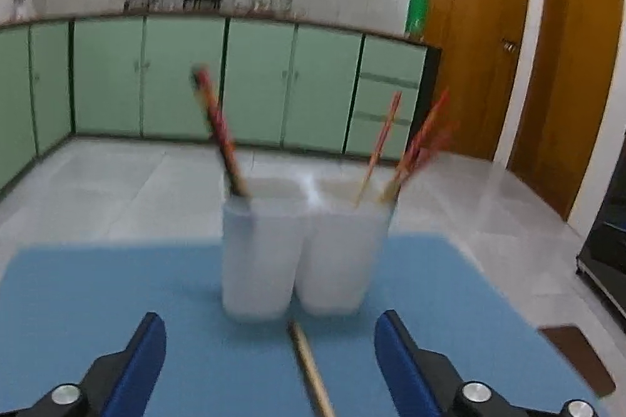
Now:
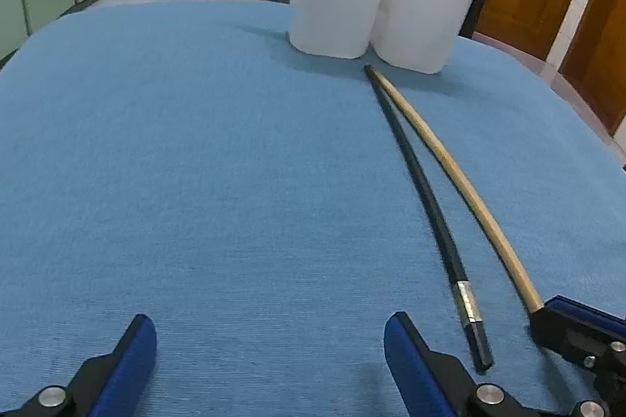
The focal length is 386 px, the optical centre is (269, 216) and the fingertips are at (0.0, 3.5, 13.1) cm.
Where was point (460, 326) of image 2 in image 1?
out of view
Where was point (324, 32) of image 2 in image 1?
[249, 300]
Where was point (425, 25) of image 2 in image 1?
[341, 276]
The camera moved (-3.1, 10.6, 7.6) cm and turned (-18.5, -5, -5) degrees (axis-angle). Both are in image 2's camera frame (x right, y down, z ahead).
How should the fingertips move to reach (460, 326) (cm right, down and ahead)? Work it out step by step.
Match in image 1: out of view, so can't triangulate
Depth ≈ 14.1 cm
Right of the camera ≈ 7.9 cm
Down from the camera ≈ 4.5 cm
Offset = (right, down, depth) - fingertips = (7.9, 4.5, 14.1) - (0.0, 3.5, 13.1) = (7.9, 1.0, 1.0) cm
If I closed now, would that point be between the fingertips? no
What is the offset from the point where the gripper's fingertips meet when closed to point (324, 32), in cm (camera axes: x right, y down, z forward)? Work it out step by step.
Match in image 1: (249, 300)
Lens distortion: too large to triangulate
Depth ≈ 26.7 cm
Right of the camera ≈ 4.2 cm
Down from the camera ≈ -13.9 cm
Offset = (right, down, depth) - fingertips = (4.2, -13.9, 26.7) - (0.0, 3.5, 13.1) = (4.2, -17.4, 13.6) cm
If I closed now, would that point be between the fingertips? no
